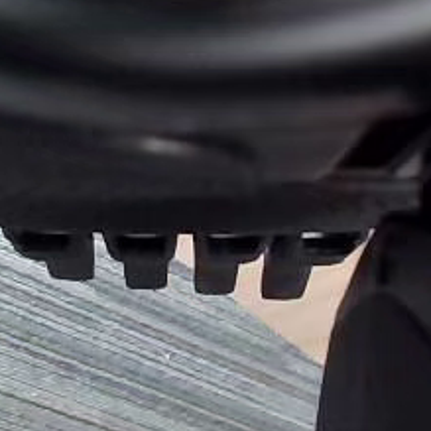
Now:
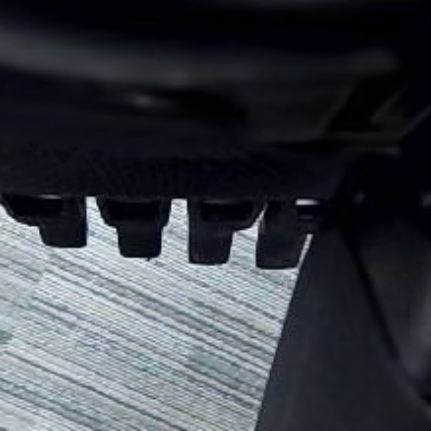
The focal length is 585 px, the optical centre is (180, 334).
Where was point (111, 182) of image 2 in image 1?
on the gripper
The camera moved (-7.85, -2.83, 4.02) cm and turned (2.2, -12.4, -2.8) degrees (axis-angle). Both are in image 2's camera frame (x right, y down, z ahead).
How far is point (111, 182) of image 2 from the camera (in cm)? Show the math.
Same point in image 1: it moves with the camera, so can't triangulate
Estimated depth: about 6.8 cm
